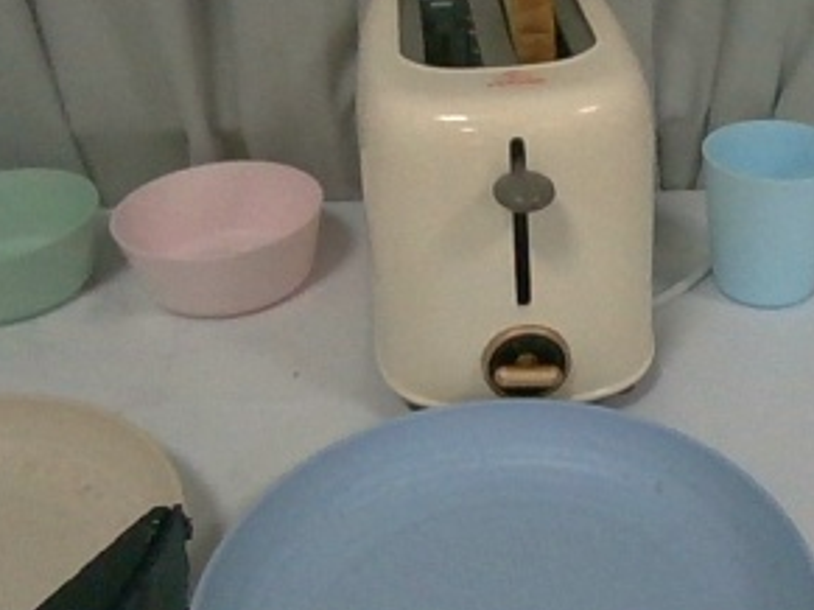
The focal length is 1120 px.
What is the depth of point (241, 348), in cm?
58.5
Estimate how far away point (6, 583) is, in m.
0.438
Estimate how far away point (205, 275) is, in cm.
59.1
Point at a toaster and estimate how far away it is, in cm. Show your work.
Pixel: (510, 172)
Endpoints: (364, 188), (651, 177)
Size in the image = sqrt((651 - 364)**2 + (188 - 177)**2) = 287 px
Physical size ~ 12.5 cm
Depth = focal length * physical size / size in the image = 1120 * 12.5 / 287 = 48.8 cm
